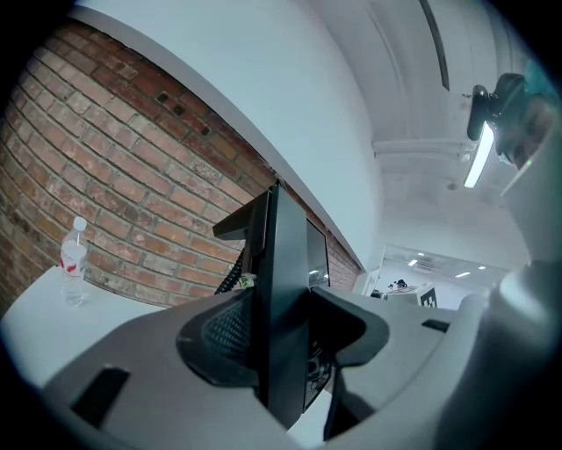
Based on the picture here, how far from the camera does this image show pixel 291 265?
3.55 inches

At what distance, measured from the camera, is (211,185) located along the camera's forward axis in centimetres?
42.8

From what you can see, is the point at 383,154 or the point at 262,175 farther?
the point at 383,154

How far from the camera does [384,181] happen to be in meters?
2.03

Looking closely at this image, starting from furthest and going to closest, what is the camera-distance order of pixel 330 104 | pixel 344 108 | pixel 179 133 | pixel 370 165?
1. pixel 370 165
2. pixel 344 108
3. pixel 330 104
4. pixel 179 133

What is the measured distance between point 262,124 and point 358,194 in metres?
1.09

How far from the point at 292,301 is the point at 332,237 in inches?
45.78

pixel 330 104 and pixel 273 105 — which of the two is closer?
pixel 273 105

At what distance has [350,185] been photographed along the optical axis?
949 mm

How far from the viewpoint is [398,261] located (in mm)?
3226

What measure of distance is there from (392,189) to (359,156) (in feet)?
5.54

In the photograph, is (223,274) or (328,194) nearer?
(223,274)

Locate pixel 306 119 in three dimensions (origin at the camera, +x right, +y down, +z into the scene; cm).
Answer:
(10.5, -47.2, 50.2)

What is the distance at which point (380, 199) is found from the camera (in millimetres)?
2225

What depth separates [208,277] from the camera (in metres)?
0.46

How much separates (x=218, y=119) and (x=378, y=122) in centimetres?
211.6

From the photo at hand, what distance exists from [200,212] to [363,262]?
2.19m

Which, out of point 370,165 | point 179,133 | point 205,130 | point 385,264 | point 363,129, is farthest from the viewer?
point 385,264

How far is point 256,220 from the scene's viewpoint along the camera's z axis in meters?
0.10

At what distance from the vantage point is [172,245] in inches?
14.24

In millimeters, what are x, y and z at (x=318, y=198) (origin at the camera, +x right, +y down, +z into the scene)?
(179, -130, 647)

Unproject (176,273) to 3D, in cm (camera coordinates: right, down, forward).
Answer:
(-37.1, 17.3, 37.4)

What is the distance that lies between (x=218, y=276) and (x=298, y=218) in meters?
0.52
